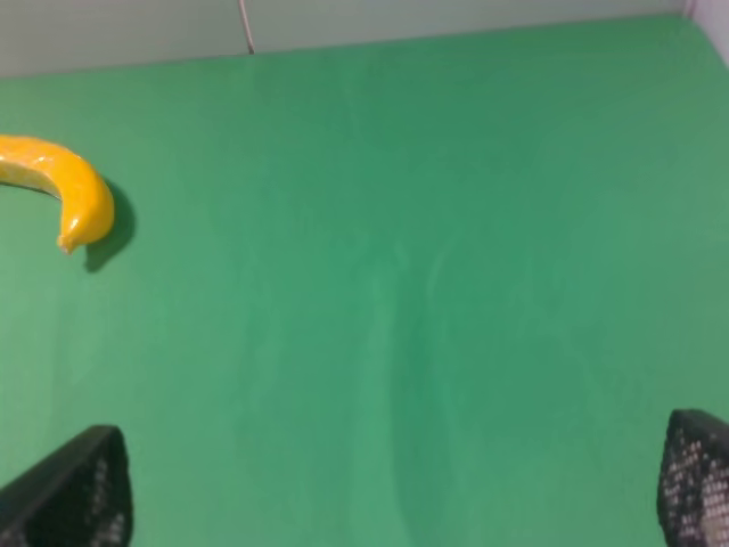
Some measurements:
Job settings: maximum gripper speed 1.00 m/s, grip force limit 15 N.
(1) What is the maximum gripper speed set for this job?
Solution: The maximum gripper speed is 1.00 m/s.
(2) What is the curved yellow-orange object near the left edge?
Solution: A banana, possibly a toy one
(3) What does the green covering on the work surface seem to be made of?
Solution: Fabric or a smooth sheet
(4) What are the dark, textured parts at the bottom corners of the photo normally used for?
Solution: Gripping objects
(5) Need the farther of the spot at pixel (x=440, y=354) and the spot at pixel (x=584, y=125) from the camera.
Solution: The spot at pixel (x=584, y=125)
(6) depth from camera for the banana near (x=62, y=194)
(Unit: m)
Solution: About 0.477 m
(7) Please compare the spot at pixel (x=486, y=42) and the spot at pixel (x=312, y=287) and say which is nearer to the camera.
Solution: The spot at pixel (x=312, y=287)
